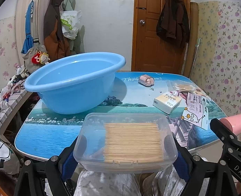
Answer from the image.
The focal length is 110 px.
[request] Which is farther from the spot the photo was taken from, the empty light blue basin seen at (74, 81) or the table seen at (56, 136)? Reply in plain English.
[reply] Looking at the empty light blue basin seen at (74, 81) and the table seen at (56, 136), the one further back is the table.
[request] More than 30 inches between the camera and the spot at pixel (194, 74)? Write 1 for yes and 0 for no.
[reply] 1
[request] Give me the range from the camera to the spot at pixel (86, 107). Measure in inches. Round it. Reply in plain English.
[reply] From the lens, the spot at pixel (86, 107) is about 8 inches away.
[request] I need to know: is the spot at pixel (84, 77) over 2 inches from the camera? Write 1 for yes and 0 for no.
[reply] 1
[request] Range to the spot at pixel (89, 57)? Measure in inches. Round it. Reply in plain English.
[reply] In this image, the depth of the spot at pixel (89, 57) is roughly 12 inches.
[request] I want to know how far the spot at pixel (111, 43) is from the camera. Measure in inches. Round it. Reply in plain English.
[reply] The distance between the camera and the spot at pixel (111, 43) comes out to 54 inches.
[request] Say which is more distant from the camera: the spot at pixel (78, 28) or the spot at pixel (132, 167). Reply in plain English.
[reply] Seen from the camera, of the spot at pixel (78, 28) and the spot at pixel (132, 167) the further one is the spot at pixel (78, 28).
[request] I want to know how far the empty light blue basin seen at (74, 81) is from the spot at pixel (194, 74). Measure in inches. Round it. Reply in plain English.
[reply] Measured in 3D, the distance from the empty light blue basin seen at (74, 81) to the spot at pixel (194, 74) is 66 inches.
